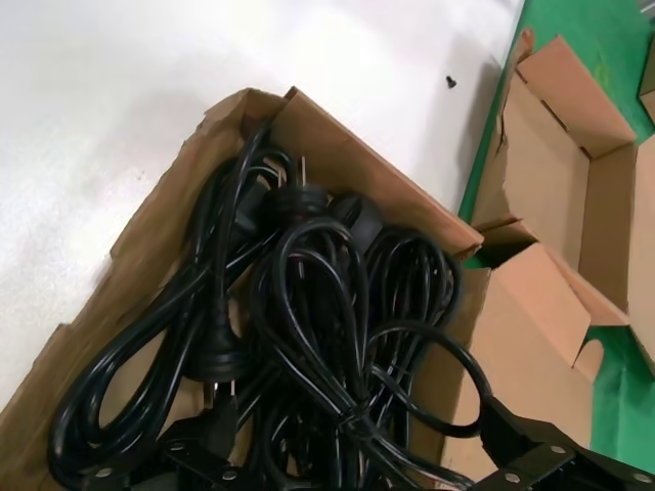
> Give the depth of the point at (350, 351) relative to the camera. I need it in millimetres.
192 mm.
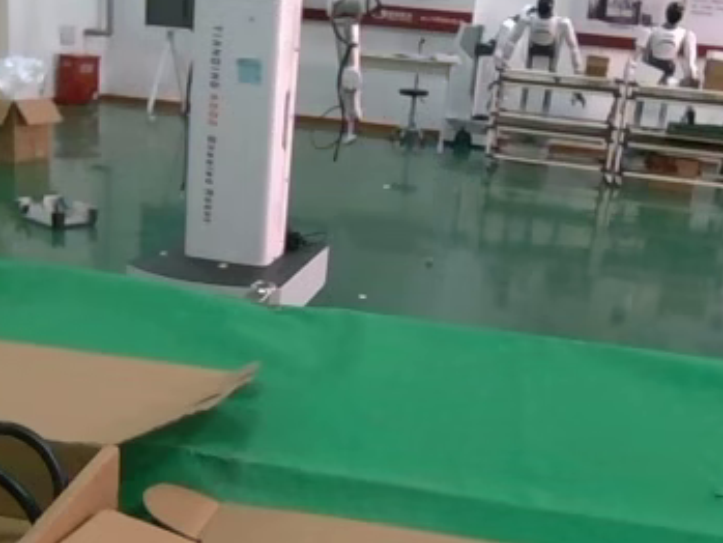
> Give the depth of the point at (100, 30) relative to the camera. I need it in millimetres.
7024 mm.
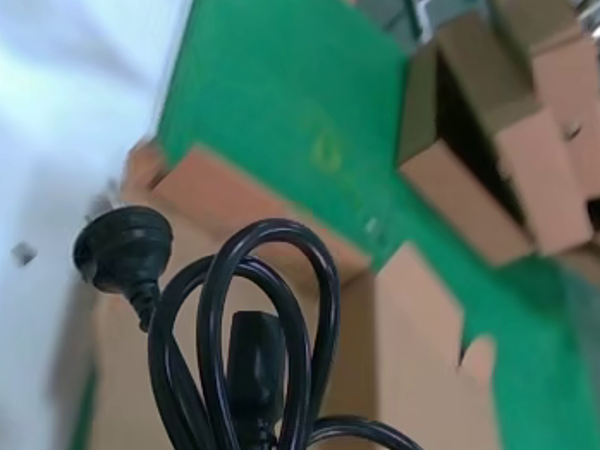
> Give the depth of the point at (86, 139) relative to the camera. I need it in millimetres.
464 mm.
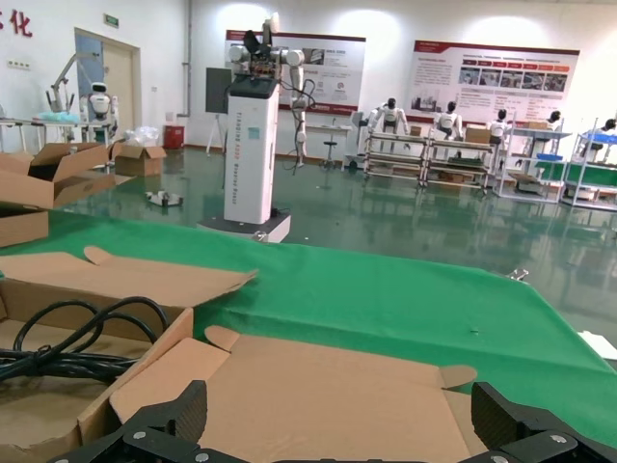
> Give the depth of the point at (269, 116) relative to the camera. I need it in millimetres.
2471 mm.
